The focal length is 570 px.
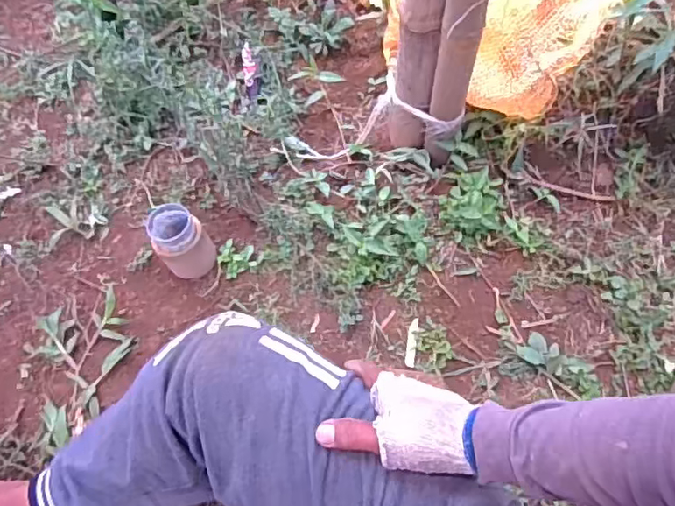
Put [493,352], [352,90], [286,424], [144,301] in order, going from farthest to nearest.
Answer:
[352,90] → [144,301] → [493,352] → [286,424]

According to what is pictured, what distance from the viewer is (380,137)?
3.277ft

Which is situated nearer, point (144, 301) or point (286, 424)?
point (286, 424)

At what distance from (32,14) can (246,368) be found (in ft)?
3.570

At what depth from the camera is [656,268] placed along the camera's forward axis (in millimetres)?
841

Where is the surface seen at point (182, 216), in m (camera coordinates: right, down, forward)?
(-0.237, -0.056, 0.884)

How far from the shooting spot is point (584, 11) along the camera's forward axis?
0.867 meters

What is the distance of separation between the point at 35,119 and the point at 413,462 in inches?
38.99

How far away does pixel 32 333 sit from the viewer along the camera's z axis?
88.5 cm

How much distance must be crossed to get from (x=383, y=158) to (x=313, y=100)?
16.6 cm

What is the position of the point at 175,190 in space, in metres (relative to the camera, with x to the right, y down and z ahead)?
(-0.276, -0.107, 0.987)

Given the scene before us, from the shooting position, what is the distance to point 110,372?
848mm

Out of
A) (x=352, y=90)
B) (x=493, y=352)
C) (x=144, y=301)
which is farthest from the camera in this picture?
(x=352, y=90)

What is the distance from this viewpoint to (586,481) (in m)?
0.383

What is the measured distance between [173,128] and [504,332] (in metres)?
0.672

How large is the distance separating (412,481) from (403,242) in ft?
1.531

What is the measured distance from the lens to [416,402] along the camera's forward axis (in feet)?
1.611

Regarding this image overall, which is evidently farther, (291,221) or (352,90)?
(352,90)

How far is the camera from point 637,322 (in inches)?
31.45

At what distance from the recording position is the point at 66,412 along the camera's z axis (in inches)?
31.98

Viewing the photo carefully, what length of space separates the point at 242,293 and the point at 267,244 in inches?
3.47

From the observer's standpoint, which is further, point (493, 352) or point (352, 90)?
point (352, 90)

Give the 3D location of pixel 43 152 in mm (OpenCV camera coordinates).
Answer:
(-533, -182, 1056)
